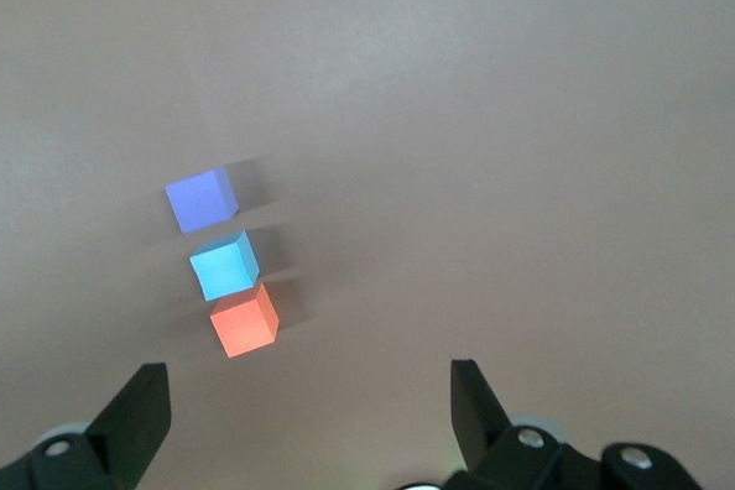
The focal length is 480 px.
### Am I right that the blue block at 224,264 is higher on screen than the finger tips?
Yes.

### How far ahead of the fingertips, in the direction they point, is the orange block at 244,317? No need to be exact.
The orange block at 244,317: 41 centimeters.

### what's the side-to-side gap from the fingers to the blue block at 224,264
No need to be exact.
Should be 12 centimeters left.

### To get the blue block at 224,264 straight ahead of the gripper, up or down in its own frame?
To aim directly at the blue block at 224,264, the end effector must shift, in its own frame, down.

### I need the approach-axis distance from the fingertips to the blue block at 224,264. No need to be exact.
Around 40 centimeters to go.

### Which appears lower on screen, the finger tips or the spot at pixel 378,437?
The spot at pixel 378,437 is lower in the picture.

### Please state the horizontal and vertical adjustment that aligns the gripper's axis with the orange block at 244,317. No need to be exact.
The gripper should go 11 centimeters left and 14 centimeters down.

